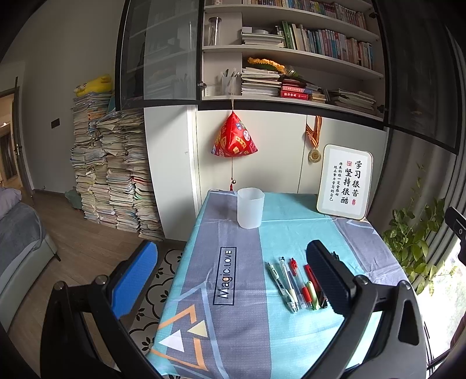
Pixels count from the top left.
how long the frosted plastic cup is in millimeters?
115

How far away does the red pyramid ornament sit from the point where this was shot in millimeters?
674

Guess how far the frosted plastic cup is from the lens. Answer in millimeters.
479

